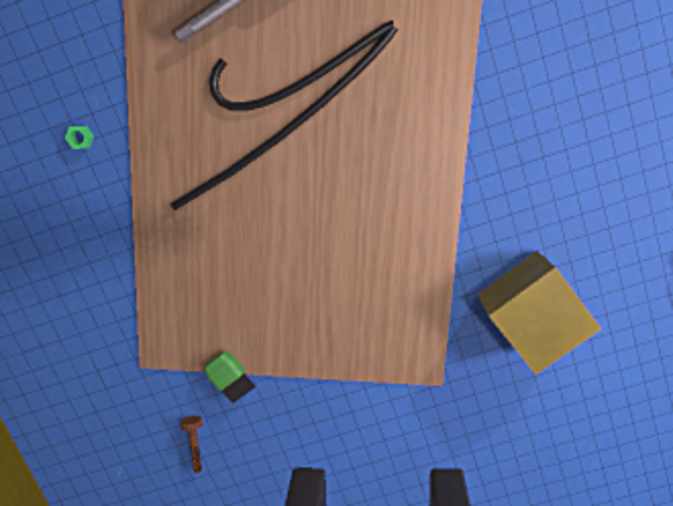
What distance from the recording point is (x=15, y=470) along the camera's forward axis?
2.639ft

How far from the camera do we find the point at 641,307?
1.306ft

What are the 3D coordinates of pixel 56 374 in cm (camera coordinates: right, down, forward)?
(-19.0, 8.3, 43.4)

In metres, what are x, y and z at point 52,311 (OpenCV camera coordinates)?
(-0.187, 0.039, 0.424)

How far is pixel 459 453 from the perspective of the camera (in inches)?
16.93

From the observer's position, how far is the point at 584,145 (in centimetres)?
37.8

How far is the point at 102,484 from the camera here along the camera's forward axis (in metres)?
0.452

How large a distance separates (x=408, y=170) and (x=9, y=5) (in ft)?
0.822

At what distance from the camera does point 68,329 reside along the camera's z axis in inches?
16.77

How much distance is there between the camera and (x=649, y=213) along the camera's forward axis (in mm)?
384

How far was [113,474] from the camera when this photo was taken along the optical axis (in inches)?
17.71
